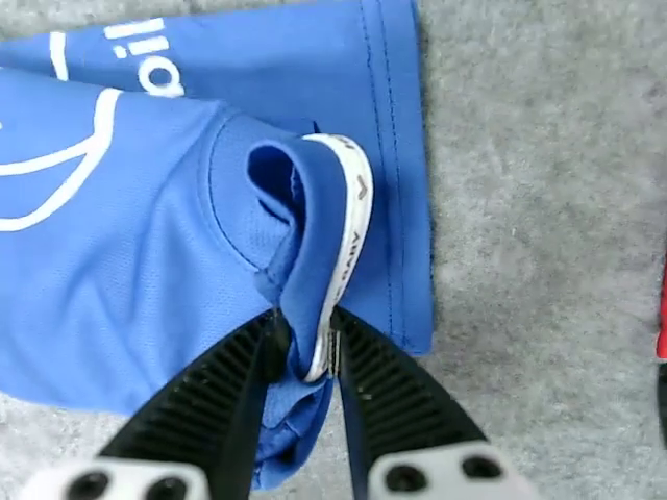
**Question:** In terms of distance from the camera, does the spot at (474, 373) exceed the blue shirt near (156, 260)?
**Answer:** yes

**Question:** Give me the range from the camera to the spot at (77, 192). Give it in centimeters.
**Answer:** 16.8

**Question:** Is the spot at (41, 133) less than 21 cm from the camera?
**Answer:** yes

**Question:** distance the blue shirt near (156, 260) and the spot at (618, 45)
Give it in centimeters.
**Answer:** 18.4

